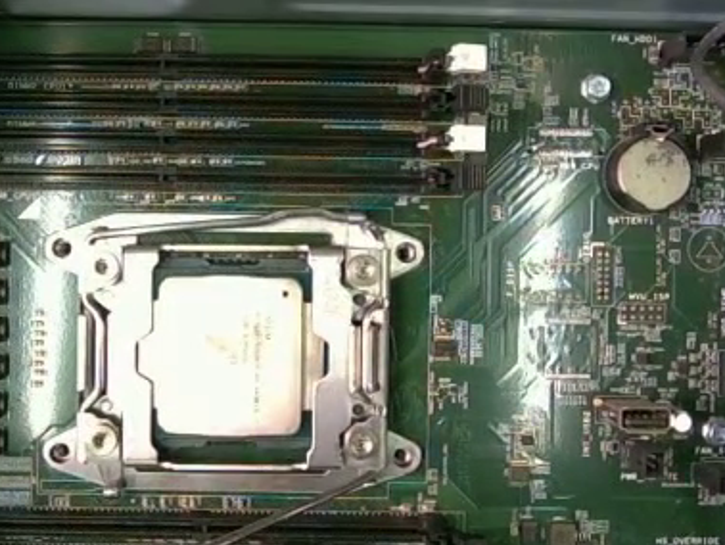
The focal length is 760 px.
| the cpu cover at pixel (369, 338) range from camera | 0.204 metres |
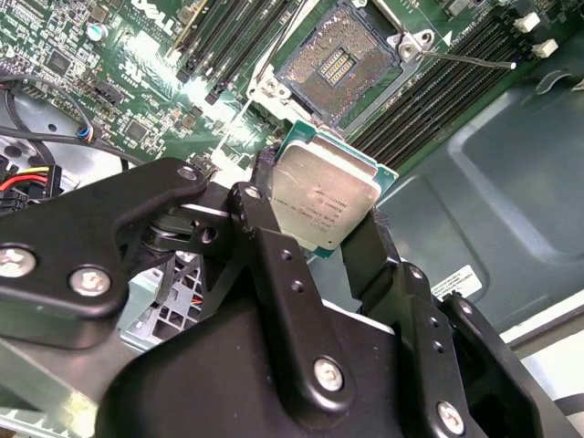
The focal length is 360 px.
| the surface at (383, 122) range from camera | 0.240 metres |
